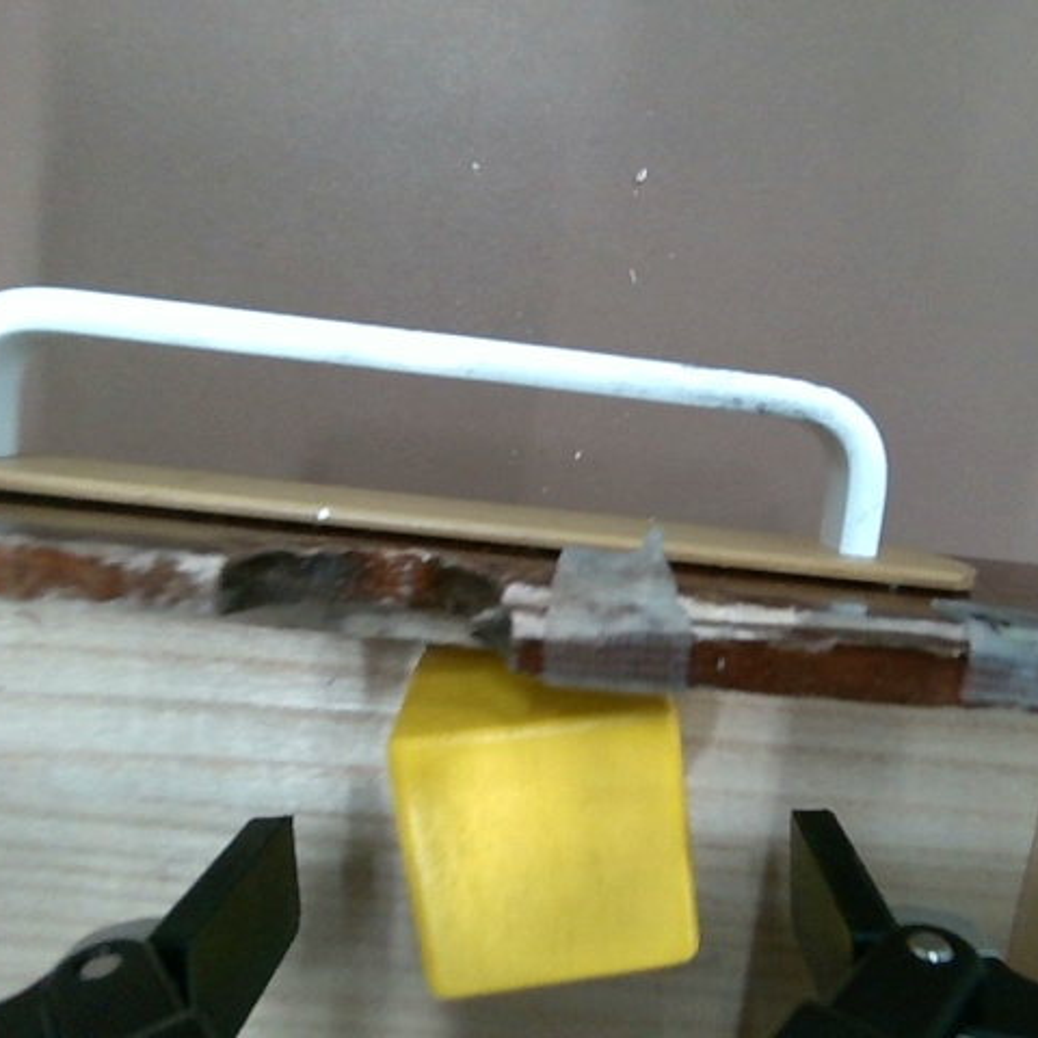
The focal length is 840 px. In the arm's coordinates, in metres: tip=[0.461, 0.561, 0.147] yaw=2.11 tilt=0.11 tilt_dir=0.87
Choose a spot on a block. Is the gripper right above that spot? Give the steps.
Block: pixel (541, 818)
Where the gripper would land: (545, 827)
Gap right in the picture ≈ 0.000 m
Gap up in the picture ≈ 0.017 m
Picture right, in the arm's axes = (cos(yaw), sin(yaw)) = (cos(2.11), sin(2.11)) = (-0.513, 0.858)
Picture up, in the arm's axes = (-sin(yaw), cos(yaw)) = (-0.858, -0.513)
Move = gap right * picture right + gap up * picture up = 0.000 * (-0.513, 0.858) + 0.017 * (-0.858, -0.513) = (-0.015, -0.009) m
Target = tip + move = (0.461, 0.561) + (-0.015, -0.009) = (0.446, 0.552) m
Distance to move = sqrt((-0.015)^2 + (-0.009)^2) = 0.017 m
Lined up (within 0.02 m)? 0.017 < 0.02, so yes
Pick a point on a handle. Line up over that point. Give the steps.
Handle: pixel (411, 353)
Where the gripper would land: (545, 827)
Gap right in the picture ≈ -0.020 m
Gap up in the picture ≈ 0.091 m
Picture right, in the arm's axes = (cos(yaw), sin(yaw)) = (cos(2.11), sin(2.11)) = (-0.513, 0.858)
Picture up, in the arm's axes = (-sin(yaw), cos(yaw)) = (-0.858, -0.513)
Move = gap right * picture right + gap up * picture up = -0.020 * (-0.513, 0.858) + 0.091 * (-0.858, -0.513) = (-0.068, -0.064) m
Target = tip + move = (0.461, 0.561) + (-0.068, -0.064) = (0.393, 0.497) m
Distance to move = sqrt((-0.068)^2 + (-0.064)^2) = 0.093 m
Lined up before the move (within 0.02 m)? 0.093 >= 0.02, so no
